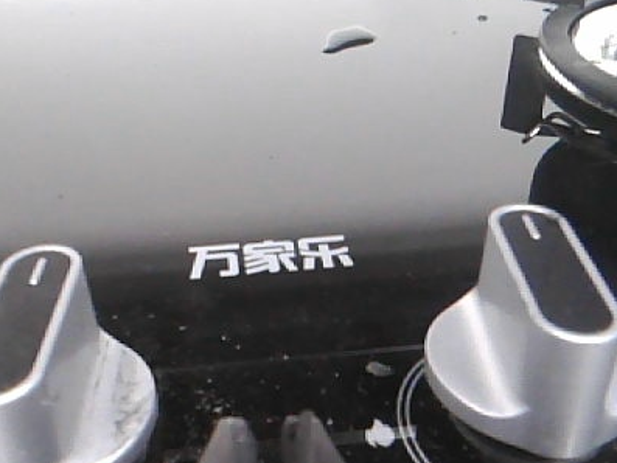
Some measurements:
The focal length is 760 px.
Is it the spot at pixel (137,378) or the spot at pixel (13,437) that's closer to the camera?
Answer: spot at pixel (13,437)
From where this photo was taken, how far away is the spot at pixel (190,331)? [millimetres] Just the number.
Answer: 196
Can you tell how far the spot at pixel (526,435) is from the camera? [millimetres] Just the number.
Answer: 150
